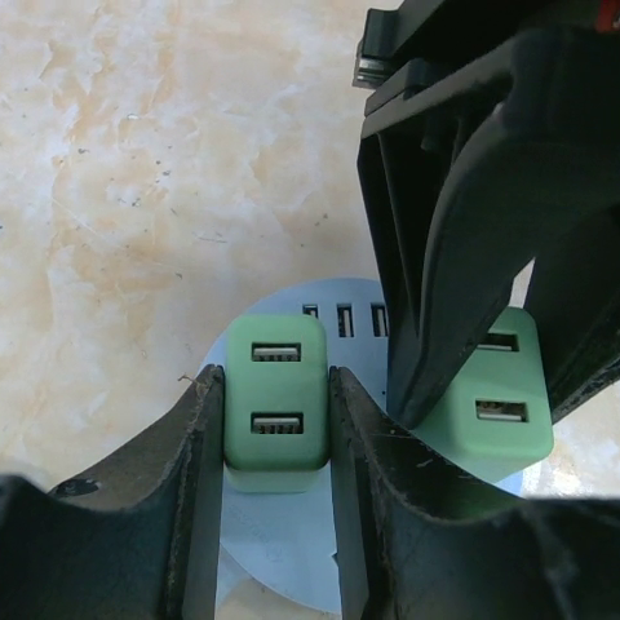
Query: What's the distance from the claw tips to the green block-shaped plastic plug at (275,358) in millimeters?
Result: approximately 13 mm
